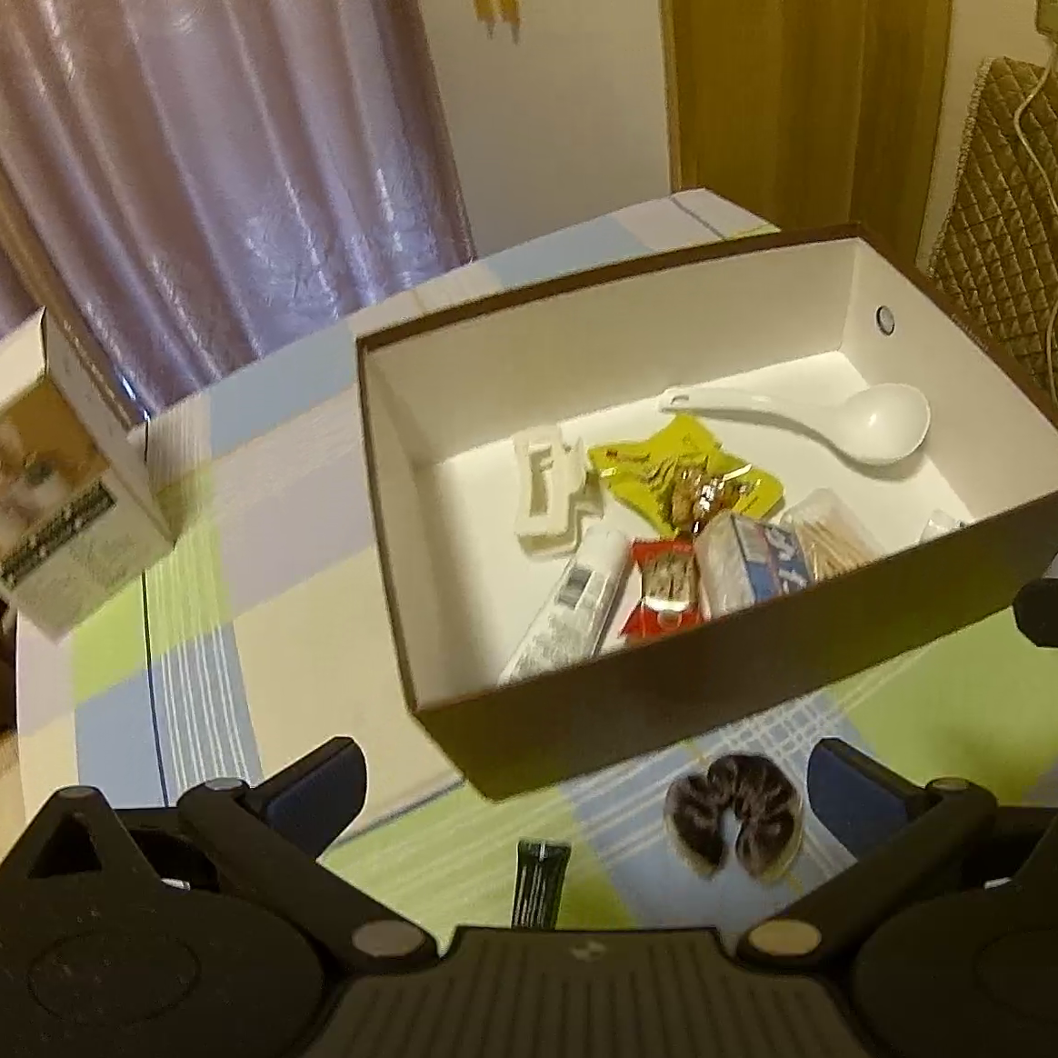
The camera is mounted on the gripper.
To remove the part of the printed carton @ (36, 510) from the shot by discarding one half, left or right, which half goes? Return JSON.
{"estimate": "left"}
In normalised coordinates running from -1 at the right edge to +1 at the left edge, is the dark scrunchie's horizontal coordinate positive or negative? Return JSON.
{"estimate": "negative"}
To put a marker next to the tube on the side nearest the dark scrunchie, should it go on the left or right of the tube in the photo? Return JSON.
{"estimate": "right"}
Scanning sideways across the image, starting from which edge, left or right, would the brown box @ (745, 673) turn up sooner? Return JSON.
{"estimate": "right"}
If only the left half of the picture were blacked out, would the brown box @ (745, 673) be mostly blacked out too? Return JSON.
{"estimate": "no"}
